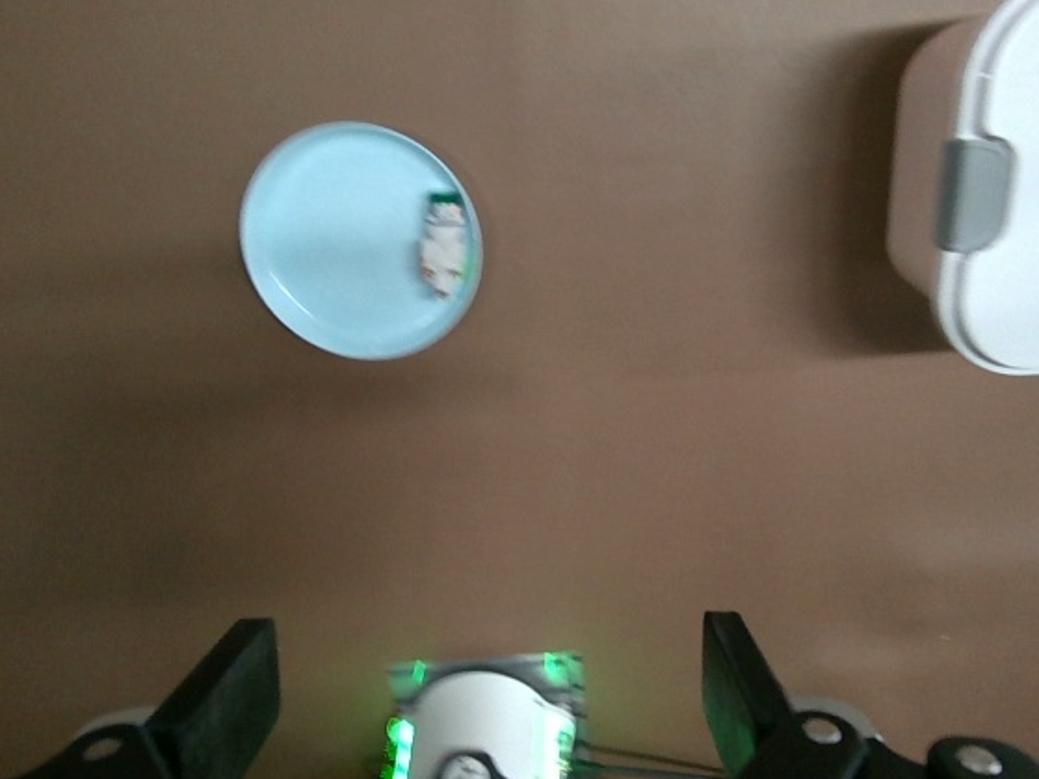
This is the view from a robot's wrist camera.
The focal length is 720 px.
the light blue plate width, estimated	188 millimeters.
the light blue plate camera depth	568 millimeters.
